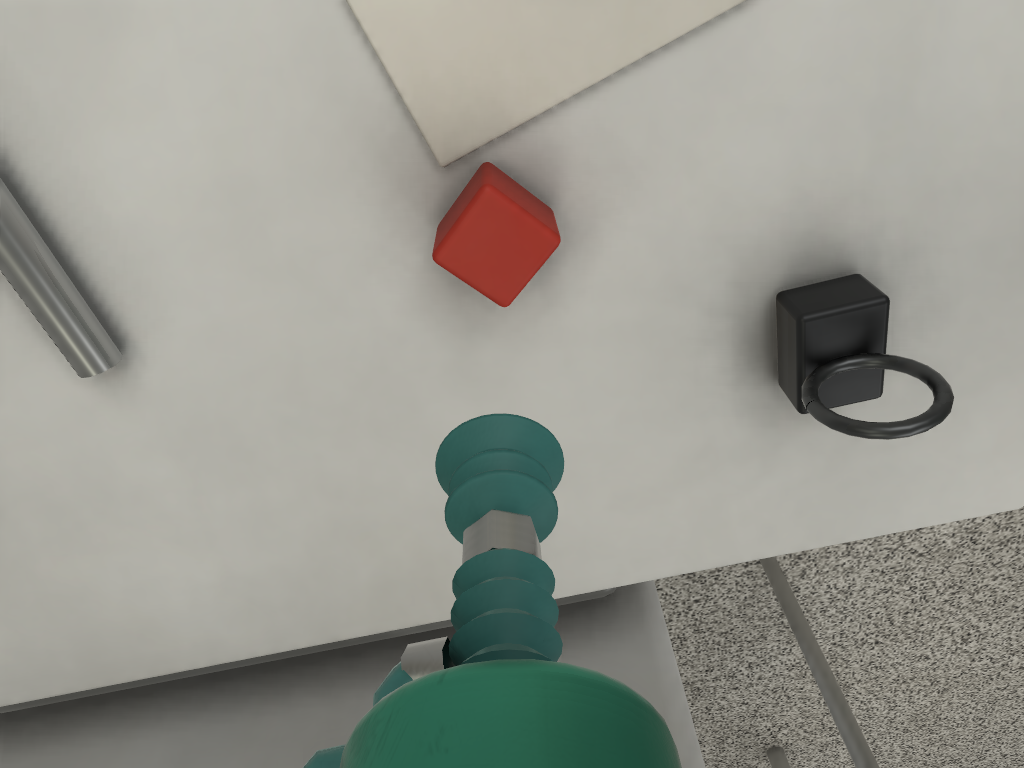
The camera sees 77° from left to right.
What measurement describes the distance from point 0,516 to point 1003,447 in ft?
1.672

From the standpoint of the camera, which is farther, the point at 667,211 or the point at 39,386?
the point at 39,386

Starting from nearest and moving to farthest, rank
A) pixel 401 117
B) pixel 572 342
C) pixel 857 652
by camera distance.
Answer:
pixel 401 117 → pixel 572 342 → pixel 857 652

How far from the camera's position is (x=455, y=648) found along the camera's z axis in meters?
0.088

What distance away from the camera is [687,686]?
1789 mm

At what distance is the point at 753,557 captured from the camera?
1.185 ft

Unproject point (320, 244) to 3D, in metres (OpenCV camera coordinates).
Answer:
(-0.076, -0.055, 0.253)

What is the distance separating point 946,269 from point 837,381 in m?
0.067

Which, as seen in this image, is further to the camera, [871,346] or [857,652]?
[857,652]

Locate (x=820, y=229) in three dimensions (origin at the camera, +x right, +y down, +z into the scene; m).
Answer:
(0.124, -0.062, 0.257)

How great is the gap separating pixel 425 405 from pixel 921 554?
1643 millimetres

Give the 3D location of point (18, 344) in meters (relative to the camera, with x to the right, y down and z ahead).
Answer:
(-0.210, -0.017, 0.272)

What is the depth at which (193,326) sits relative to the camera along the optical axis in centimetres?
27.1

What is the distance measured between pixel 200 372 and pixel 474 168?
152 millimetres

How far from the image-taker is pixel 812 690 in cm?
182.1

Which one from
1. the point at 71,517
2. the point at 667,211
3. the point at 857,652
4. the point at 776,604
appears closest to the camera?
the point at 667,211

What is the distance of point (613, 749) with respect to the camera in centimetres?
6.2

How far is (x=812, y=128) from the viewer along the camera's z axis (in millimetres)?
236

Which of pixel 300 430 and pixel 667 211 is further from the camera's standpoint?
pixel 300 430

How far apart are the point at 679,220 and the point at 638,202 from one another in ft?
0.061

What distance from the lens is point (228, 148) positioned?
0.762ft

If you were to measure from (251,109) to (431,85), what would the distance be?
65 millimetres

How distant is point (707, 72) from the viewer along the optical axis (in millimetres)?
224
